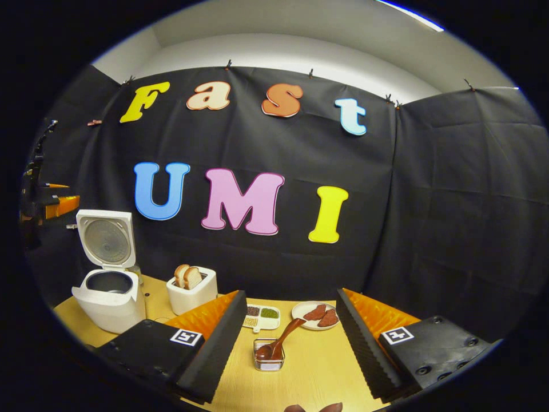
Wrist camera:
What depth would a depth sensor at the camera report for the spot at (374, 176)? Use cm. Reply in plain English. Seen from the camera, the spot at (374, 176) lies at a depth of 88.2 centimetres.
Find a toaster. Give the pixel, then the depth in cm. (192, 294), 48.6 centimetres
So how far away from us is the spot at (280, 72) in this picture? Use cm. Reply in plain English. Looking through the camera, the spot at (280, 72) is about 85.2 centimetres away.
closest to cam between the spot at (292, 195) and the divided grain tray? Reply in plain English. In the depth comparison of the spot at (292, 195) and the divided grain tray, the closer one is the divided grain tray.
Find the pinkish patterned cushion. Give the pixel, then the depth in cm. I don't see the pinkish patterned cushion anywhere in the frame.
